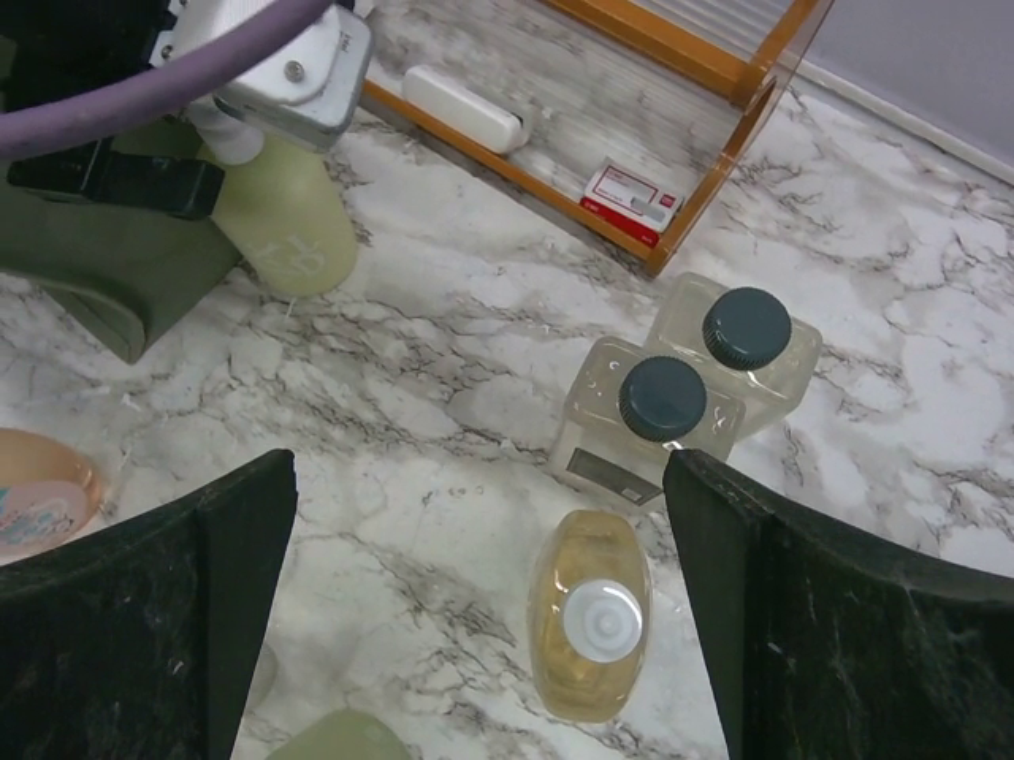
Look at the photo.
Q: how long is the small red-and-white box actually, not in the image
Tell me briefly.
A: It's 67 millimetres long.
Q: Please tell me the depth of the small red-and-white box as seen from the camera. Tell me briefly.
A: Around 469 millimetres.
